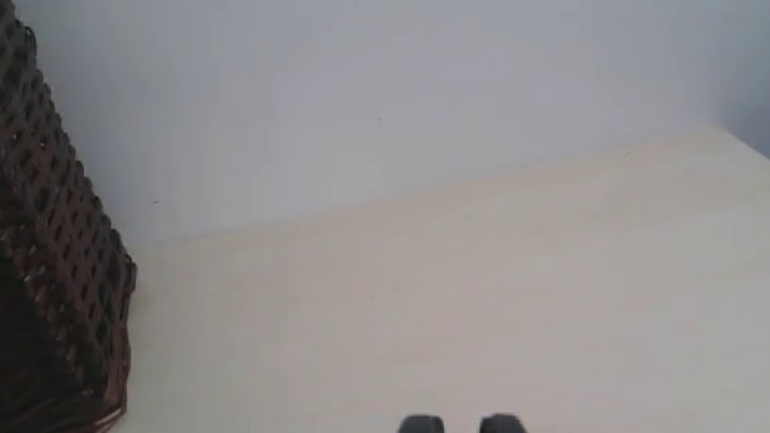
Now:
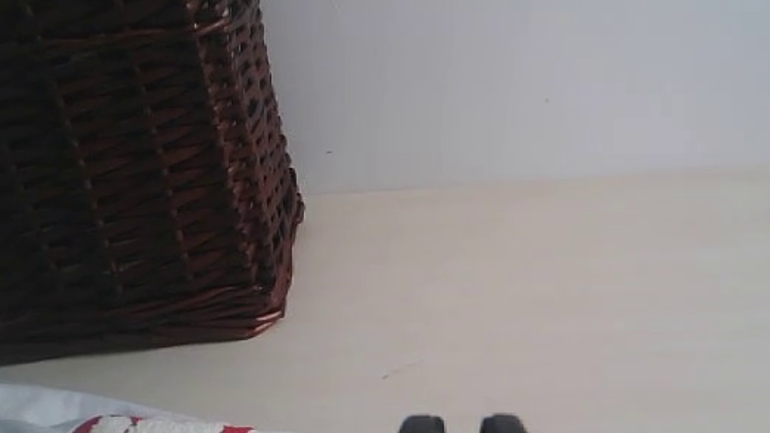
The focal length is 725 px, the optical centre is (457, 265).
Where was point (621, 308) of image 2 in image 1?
[479, 341]
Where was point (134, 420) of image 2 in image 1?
out of view
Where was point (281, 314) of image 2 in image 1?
[122, 410]
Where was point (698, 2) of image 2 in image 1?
[512, 6]
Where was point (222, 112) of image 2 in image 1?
[3, 220]
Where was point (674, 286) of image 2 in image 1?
[528, 306]
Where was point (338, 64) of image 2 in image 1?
[145, 111]
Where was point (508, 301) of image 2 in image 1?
[366, 350]
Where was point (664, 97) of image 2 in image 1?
[496, 102]
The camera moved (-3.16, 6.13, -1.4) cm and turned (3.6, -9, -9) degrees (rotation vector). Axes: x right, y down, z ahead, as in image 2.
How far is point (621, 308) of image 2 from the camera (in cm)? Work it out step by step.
Same point in image 1: (479, 341)
Lens distortion: small
Corrected for the turn = (479, 341) rotated by (-3.6, 9, 9) degrees = (579, 401)
Parallax in y = 401 - 308 = 93 px
Pixels from centre = 401 - 265 = 136 px
Depth = (focal length * move down - pixels from centre * move ahead) / parallax = (725 * 6.13 - 136 * (-1.4)) / 93 = (4444.25 - (-190.4)) / 93 = 4634.65 / 93 = 49.8 cm
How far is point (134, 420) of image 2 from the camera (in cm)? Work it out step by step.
Same point in image 1: out of view, so can't triangulate
Depth: about 36.3 cm
